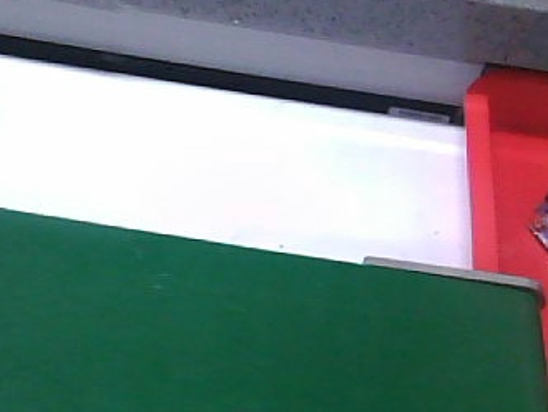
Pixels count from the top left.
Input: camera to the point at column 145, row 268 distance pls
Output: 340 millimetres.
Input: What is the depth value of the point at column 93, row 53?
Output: 528 millimetres.
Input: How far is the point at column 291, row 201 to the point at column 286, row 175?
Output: 20 millimetres.
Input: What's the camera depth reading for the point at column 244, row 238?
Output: 446 millimetres.
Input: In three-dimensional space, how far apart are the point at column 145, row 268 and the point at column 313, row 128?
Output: 198 millimetres.
